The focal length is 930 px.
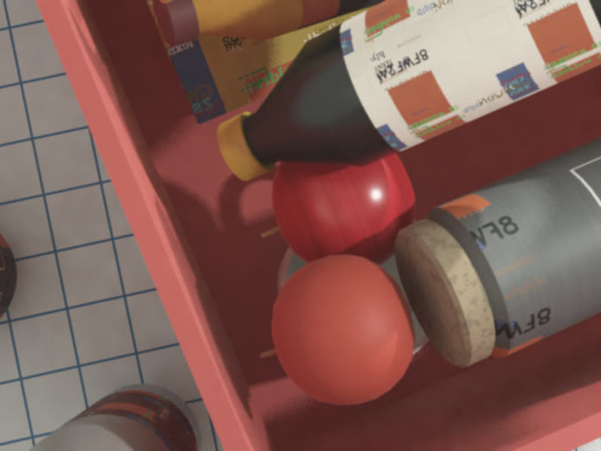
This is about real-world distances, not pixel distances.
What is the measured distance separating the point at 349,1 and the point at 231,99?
0.349 ft

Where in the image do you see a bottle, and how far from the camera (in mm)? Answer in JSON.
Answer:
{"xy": [421, 75], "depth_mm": 376}

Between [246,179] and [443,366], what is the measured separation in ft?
0.726

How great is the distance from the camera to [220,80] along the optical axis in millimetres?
540

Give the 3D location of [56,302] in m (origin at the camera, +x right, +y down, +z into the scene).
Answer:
(-0.155, 0.049, 0.587)

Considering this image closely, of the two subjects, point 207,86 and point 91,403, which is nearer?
point 207,86

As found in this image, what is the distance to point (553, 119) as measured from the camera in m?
0.605

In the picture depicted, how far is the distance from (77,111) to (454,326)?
0.306 m

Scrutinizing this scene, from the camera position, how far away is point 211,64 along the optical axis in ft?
1.752

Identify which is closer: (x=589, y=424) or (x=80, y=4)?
(x=589, y=424)

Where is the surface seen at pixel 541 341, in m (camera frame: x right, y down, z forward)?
(0.150, 0.072, 0.582)

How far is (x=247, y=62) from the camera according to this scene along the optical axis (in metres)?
0.539

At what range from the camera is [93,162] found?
594 millimetres

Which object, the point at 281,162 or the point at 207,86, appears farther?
the point at 207,86

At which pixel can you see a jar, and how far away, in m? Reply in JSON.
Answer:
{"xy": [541, 249], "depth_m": 0.403}

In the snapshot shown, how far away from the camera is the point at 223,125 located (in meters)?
0.433

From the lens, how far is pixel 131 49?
59.5cm

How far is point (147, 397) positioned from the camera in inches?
20.48

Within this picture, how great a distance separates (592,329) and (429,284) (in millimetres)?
176
